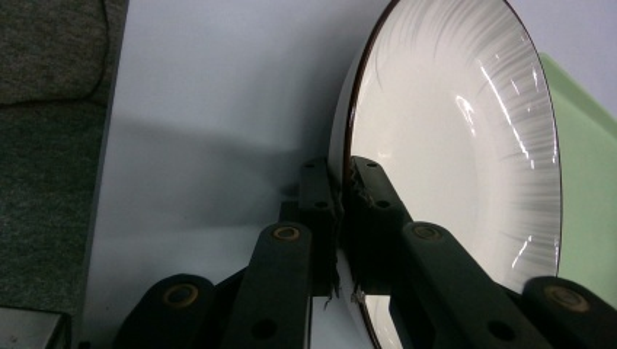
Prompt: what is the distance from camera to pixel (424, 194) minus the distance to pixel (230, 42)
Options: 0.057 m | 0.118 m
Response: 0.057 m

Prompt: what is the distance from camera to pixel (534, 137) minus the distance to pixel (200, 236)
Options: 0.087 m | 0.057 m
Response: 0.087 m

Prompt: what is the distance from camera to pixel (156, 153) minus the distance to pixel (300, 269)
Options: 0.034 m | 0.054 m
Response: 0.034 m

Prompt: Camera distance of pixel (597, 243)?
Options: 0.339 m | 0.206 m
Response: 0.339 m

